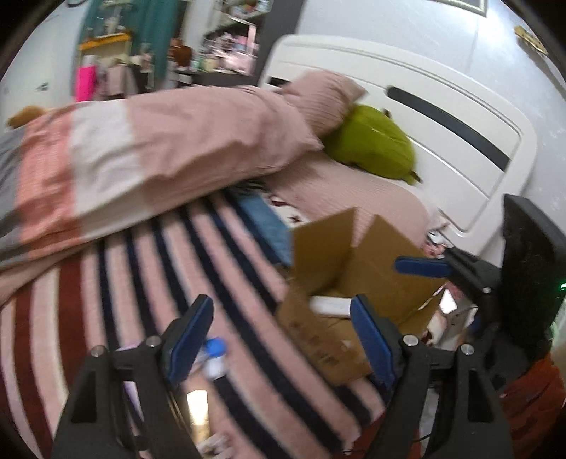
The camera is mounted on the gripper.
<question>Verify: the striped bedspread at x=148, y=282 has smaller depth from the camera than the white headboard at x=442, y=141.</question>
<answer>Yes</answer>
<question>How far is the folded blue cloth at x=268, y=226 from me, looking through this camera, in centimeters? Round it. Spell it out.</question>
<answer>Fifty centimetres</answer>
<question>Tell me the distance from the viewpoint to the gold-toned tube at x=198, y=409. Use centimeters. Round it. Spell it out.</question>
<answer>Twenty centimetres</answer>
<question>whether the spot at pixel x=222, y=353 is farther from the viewer than the green plush at x=371, y=141</question>
<answer>No</answer>
